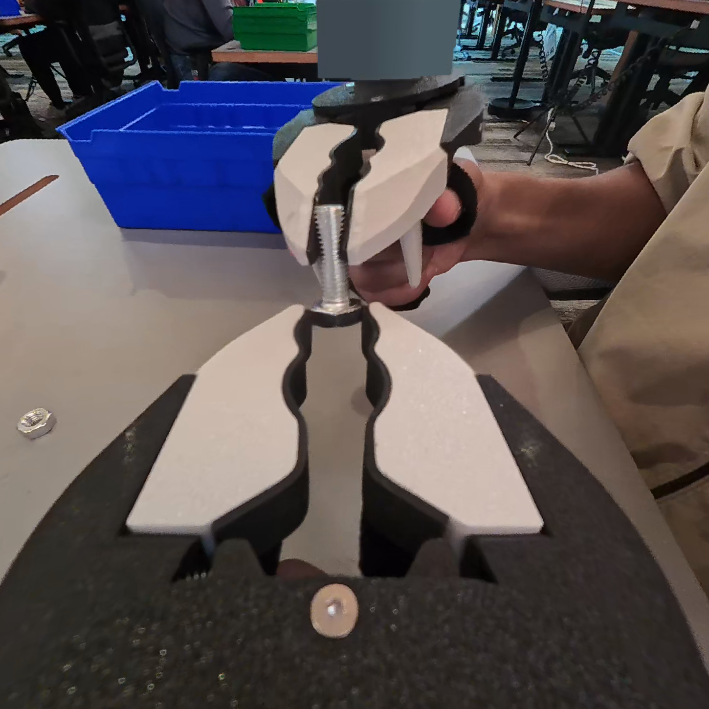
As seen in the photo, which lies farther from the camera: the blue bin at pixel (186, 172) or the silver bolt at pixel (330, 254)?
Seen from the camera, of the blue bin at pixel (186, 172) and the silver bolt at pixel (330, 254) the further one is the blue bin.

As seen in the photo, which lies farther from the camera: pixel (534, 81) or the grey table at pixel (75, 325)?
Seen from the camera, of pixel (534, 81) and the grey table at pixel (75, 325) the further one is pixel (534, 81).

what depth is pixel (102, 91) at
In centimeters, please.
The camera sees pixel (102, 91) at a depth of 308.5 cm.

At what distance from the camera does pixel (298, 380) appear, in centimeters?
Along the camera's viewing axis, pixel (298, 380) is 10.1 cm out.

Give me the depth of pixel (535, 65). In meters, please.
Pixel (535, 65) appears at a camera distance of 4.400 m.

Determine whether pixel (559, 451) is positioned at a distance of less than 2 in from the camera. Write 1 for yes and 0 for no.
0

